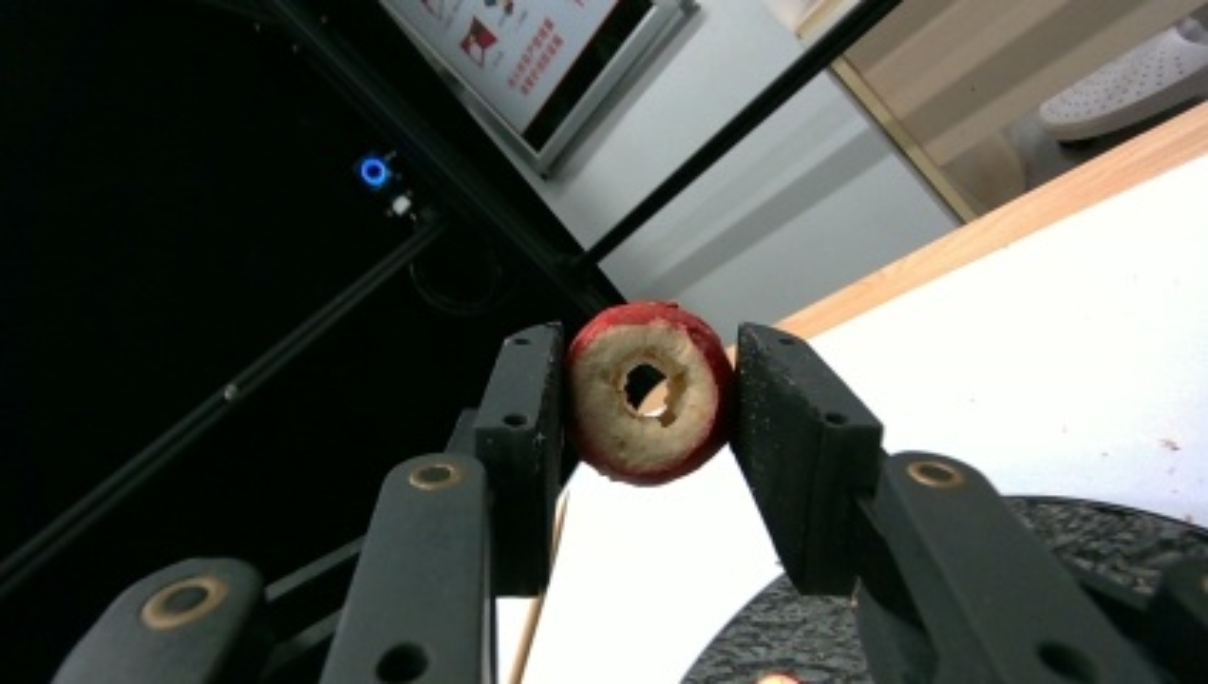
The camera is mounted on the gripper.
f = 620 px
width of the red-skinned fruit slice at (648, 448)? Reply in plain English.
About 2.7 centimeters.
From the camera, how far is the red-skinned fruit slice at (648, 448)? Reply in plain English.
10.4 centimeters or so.
